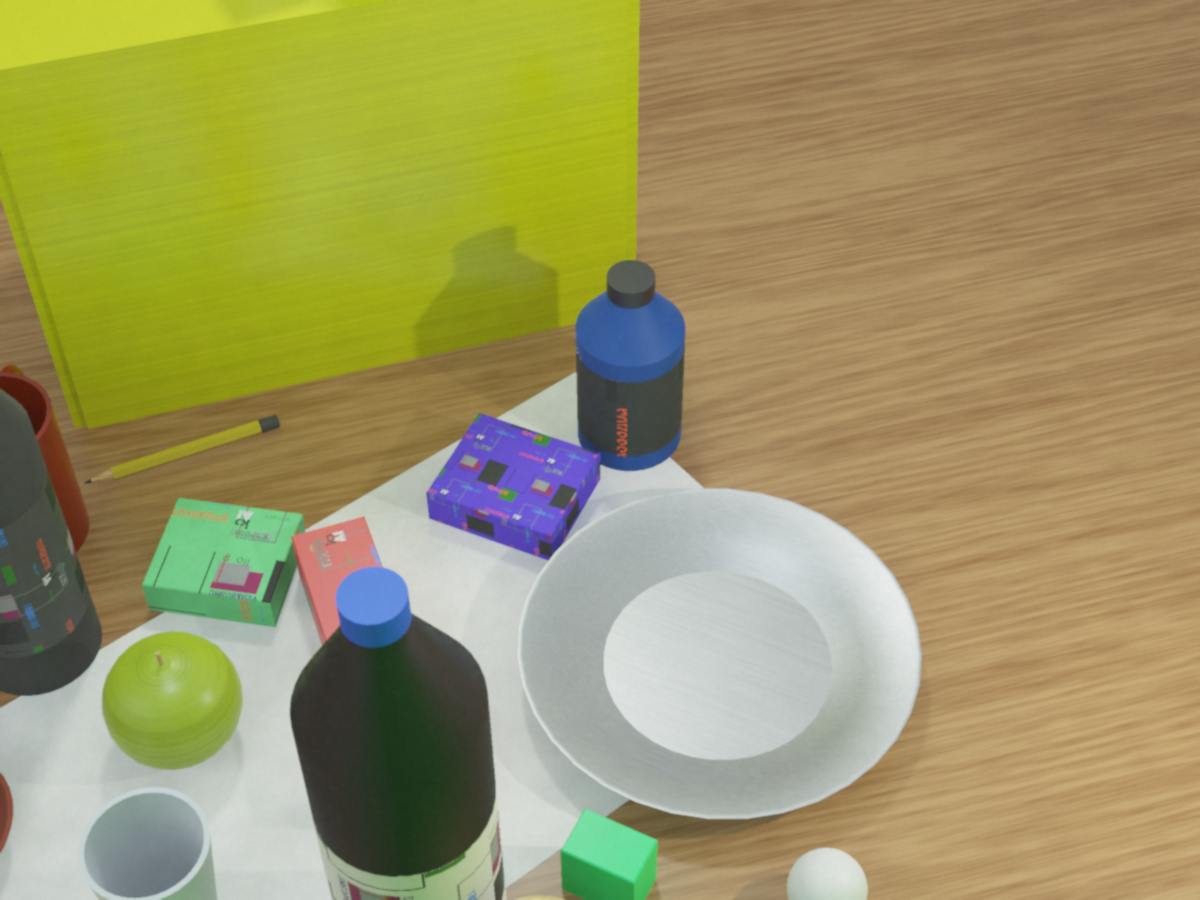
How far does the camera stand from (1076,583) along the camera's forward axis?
1160mm

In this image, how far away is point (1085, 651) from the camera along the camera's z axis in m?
1.126

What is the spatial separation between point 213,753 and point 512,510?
0.239 m

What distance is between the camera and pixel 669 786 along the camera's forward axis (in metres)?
1.046

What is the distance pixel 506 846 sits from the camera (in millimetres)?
1040

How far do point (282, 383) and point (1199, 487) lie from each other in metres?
0.613

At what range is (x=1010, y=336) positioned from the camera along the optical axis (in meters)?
1.303

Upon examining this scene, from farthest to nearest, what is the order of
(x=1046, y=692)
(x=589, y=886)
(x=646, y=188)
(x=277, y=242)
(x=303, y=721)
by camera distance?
(x=646, y=188) > (x=277, y=242) > (x=1046, y=692) > (x=589, y=886) > (x=303, y=721)

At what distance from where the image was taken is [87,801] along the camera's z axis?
3.478 feet

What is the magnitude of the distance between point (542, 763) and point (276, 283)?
362mm

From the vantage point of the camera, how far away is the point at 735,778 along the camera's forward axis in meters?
1.057

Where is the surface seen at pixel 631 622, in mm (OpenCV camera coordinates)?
(19, 105, 1136)

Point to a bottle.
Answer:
[630,371]

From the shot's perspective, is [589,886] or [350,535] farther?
[350,535]

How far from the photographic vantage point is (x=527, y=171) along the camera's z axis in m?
1.198

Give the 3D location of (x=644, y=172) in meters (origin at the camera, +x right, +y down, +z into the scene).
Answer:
(0.034, -0.212, 1.421)

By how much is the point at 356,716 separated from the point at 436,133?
1.572ft

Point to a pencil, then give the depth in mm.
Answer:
[188,449], 1226 mm

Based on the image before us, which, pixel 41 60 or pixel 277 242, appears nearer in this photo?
pixel 41 60
